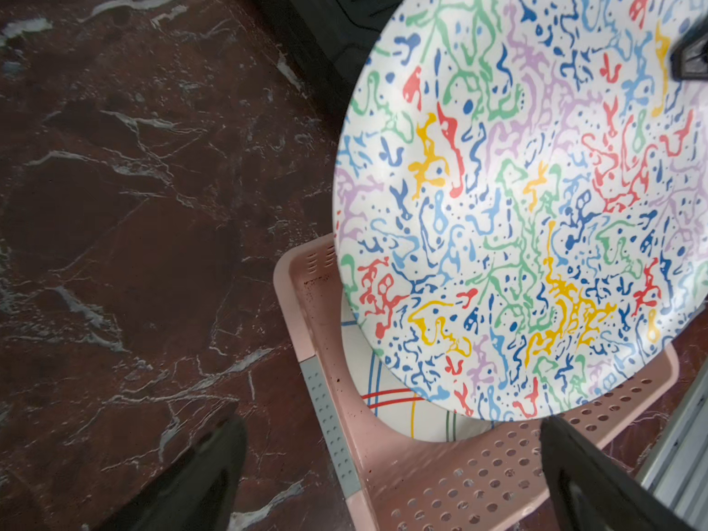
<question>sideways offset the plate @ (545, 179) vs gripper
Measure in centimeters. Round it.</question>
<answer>8 centimeters to the right</answer>
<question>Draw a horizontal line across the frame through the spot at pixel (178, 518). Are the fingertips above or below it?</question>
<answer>above</answer>
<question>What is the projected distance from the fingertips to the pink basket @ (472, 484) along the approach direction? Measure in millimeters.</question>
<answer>81 millimeters</answer>
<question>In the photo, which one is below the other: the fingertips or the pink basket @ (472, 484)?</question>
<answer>the pink basket @ (472, 484)</answer>
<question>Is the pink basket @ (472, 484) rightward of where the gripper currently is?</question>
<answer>yes</answer>
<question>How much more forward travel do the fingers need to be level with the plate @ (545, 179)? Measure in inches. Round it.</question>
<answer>4 inches</answer>
